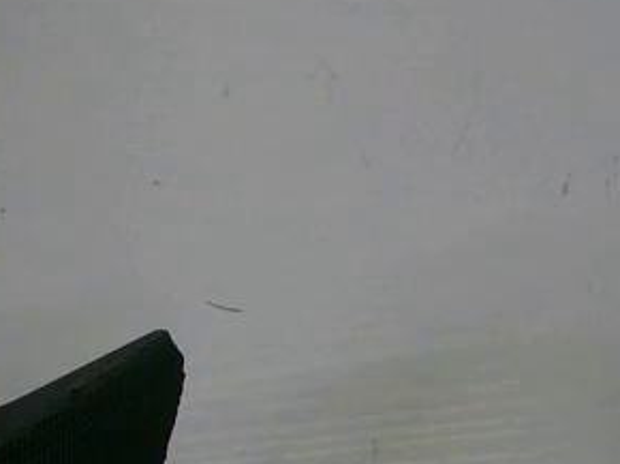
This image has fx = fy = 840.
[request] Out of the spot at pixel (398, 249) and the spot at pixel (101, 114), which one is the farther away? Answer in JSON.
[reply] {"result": "spot at pixel (101, 114)"}
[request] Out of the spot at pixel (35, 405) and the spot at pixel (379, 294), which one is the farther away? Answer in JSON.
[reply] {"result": "spot at pixel (379, 294)"}
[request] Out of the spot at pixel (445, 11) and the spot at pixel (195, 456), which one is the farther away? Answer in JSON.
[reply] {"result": "spot at pixel (445, 11)"}
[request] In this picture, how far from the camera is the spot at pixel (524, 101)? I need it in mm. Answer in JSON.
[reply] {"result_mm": 280}
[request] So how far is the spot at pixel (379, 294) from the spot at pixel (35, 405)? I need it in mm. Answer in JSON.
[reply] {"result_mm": 154}
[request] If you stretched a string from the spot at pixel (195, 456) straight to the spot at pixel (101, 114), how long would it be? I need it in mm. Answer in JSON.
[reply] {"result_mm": 136}
